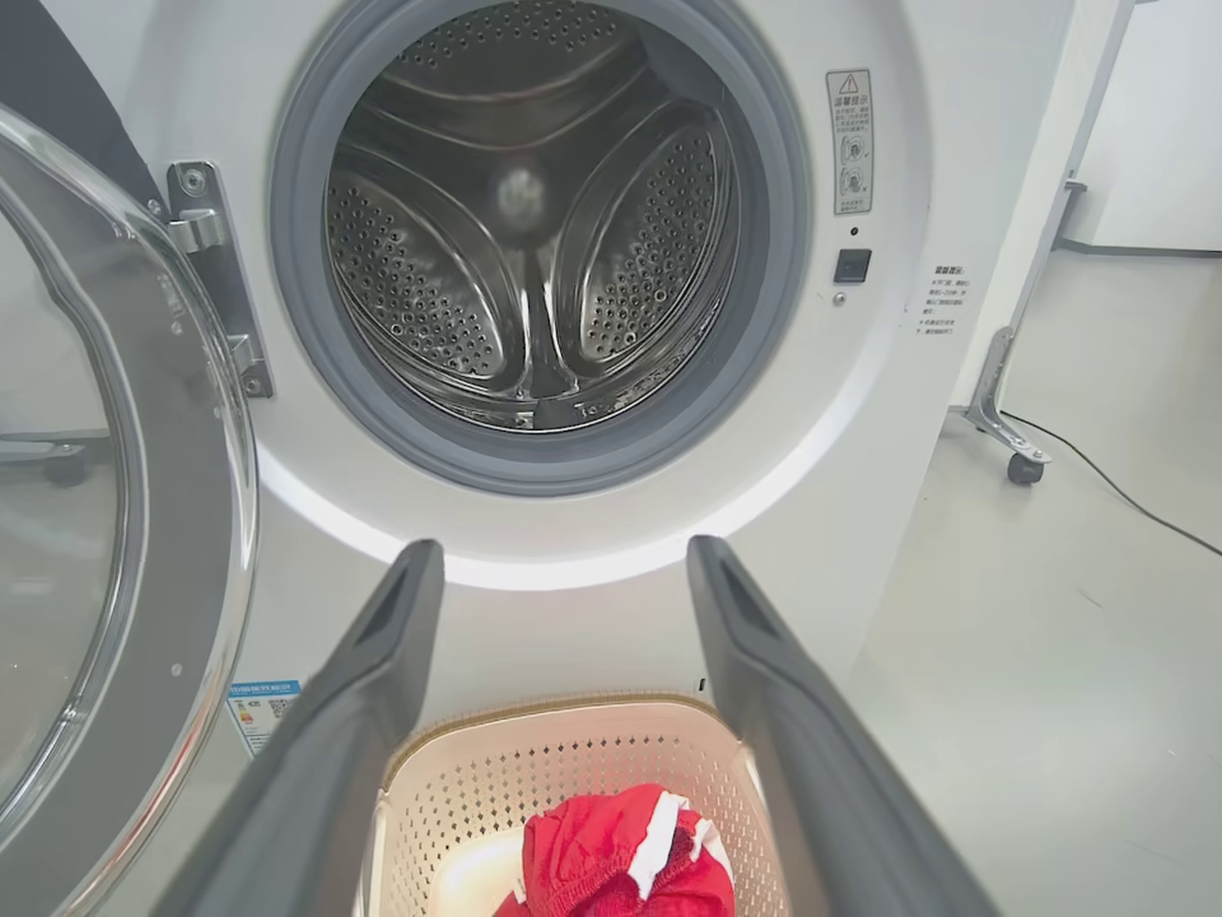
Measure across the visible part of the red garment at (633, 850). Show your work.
Real span ≈ 13.9 cm
Endpoints: (522, 850), (722, 850)
Span in pixels = 722 - 522 = 200 px
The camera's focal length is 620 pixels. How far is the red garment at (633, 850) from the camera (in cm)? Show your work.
Distance from the camera = focal length * real span / span in pixels = 620 * 13.9 / 200 = 43.1 cm
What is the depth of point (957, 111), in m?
0.334
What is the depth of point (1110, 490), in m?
1.015
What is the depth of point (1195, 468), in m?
1.085
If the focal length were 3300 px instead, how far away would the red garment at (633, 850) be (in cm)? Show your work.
Distance from the camera = focal length * real span / span in pixels = 3300 * 13.9 / 200 = 229.3 cm
